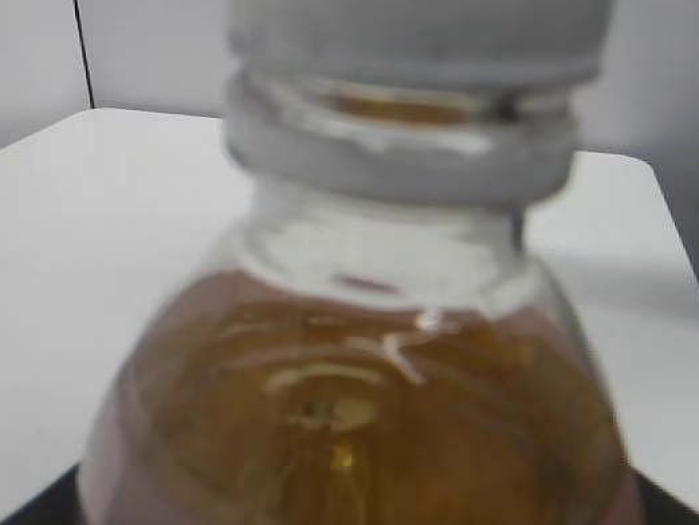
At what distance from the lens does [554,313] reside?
1.250 ft

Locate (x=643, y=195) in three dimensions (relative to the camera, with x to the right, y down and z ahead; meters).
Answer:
(0.234, -0.054, 0.536)

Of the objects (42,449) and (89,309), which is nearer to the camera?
(42,449)

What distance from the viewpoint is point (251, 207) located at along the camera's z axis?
1.610 ft

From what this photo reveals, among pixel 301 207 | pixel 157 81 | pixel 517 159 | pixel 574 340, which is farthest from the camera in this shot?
pixel 157 81

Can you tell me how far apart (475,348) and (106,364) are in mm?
191

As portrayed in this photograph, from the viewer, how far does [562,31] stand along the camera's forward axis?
0.588 m

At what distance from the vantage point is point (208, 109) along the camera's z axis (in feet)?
2.313

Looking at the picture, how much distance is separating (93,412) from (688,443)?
267 millimetres

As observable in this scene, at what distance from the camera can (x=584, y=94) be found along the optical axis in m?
0.621

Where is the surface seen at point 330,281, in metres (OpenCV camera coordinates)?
(-0.011, 0.011, 0.400)

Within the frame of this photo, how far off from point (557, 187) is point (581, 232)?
83 mm

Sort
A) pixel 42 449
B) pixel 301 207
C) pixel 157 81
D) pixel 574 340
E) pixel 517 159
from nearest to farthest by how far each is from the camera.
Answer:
1. pixel 42 449
2. pixel 574 340
3. pixel 301 207
4. pixel 517 159
5. pixel 157 81

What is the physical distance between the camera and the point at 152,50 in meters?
0.683

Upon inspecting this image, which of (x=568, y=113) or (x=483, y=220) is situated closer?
(x=483, y=220)

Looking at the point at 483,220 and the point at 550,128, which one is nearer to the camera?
the point at 483,220

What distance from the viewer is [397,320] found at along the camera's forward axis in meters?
0.368

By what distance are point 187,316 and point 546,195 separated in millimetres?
312

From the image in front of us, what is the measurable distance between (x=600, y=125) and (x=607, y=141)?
0.055ft

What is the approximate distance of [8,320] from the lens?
1.196 ft

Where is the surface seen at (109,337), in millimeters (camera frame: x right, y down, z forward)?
(-129, 40, 353)

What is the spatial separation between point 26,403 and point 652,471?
11.00 inches

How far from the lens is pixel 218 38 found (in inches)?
26.26
